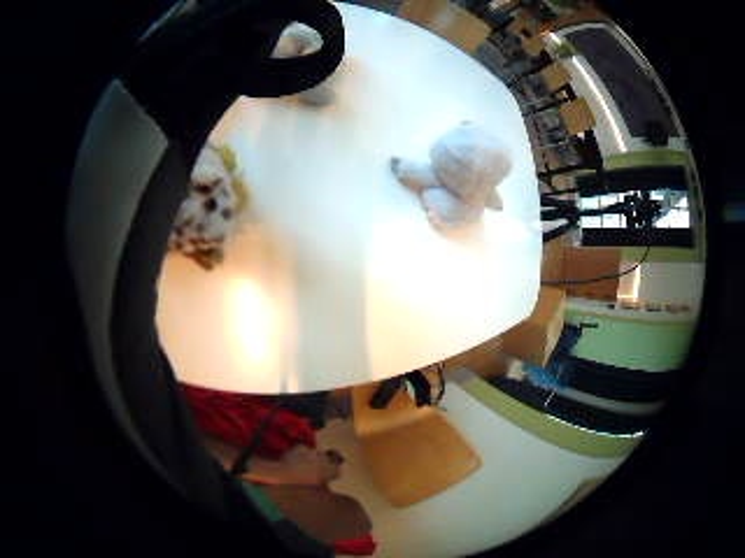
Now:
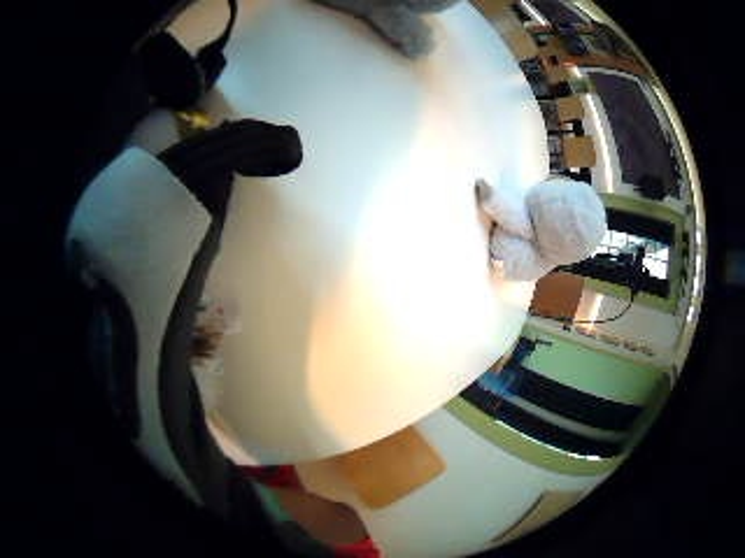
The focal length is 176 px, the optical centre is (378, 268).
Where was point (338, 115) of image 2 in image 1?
[287, 159]
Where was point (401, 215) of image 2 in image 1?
[328, 196]
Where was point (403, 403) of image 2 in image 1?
[372, 342]
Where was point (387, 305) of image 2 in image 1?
[329, 248]
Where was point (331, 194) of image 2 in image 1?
[288, 195]
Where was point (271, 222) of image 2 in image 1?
[264, 211]
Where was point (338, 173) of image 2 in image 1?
[290, 185]
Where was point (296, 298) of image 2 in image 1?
[277, 244]
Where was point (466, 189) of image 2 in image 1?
[381, 169]
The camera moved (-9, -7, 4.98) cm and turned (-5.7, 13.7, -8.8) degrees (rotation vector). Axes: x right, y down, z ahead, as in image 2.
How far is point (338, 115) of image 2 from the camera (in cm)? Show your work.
In image 1: (287, 159)
Lens distortion: too large to triangulate
Depth by eye ≈ 6.6 cm
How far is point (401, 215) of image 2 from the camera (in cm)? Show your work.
In image 1: (328, 196)
Lens distortion: small
With the camera's turn undone = (328, 196) rotated by (5.7, -13.7, 8.8) degrees = (290, 154)
Parallax in x = 290 - 401 = -111 px
Pixels from centre = 290 - 378 = -88 px
Depth = (focal length * move right - pixels from centre * move ahead) / parallax = (176 * (-9) - (-88) * 4.98) / (-111) = (-1584 - (-438.24)) / (-111) = -1145.76 / (-111) = 10.3 cm
